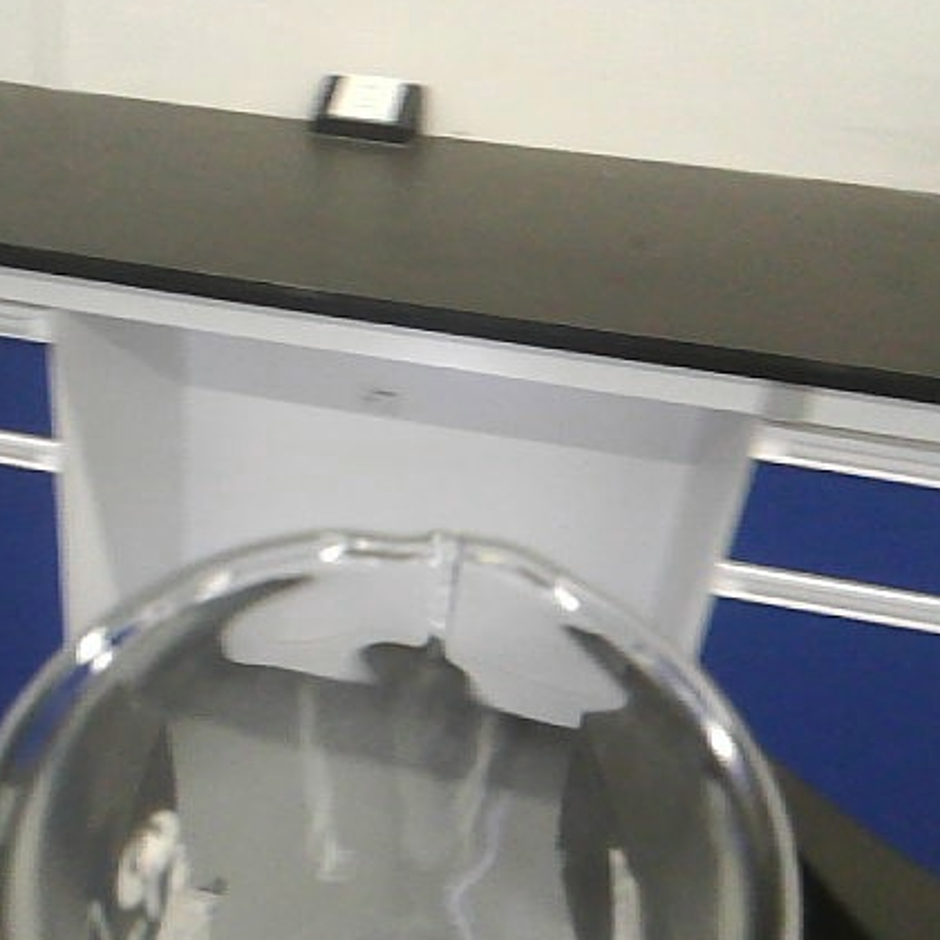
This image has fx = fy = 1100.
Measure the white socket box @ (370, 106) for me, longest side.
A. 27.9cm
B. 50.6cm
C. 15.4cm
C. 15.4cm

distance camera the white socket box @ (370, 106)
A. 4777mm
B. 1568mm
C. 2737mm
B. 1568mm

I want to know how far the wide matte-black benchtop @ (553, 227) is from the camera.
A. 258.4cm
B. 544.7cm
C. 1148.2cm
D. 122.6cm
D. 122.6cm

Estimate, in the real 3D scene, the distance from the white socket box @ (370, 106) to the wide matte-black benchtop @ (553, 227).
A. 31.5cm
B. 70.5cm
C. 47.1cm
C. 47.1cm

